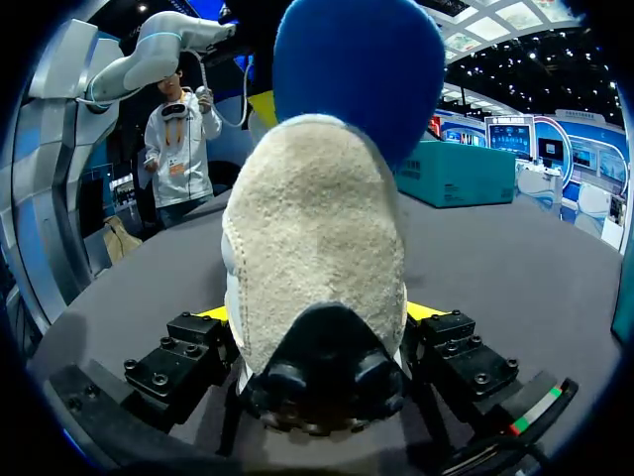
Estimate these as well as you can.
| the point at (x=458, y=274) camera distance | 0.176 m |
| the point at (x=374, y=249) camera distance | 0.062 m |
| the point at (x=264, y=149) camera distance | 0.062 m |
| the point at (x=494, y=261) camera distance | 0.182 m |
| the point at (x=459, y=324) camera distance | 0.065 m |
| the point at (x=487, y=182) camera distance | 0.378 m |
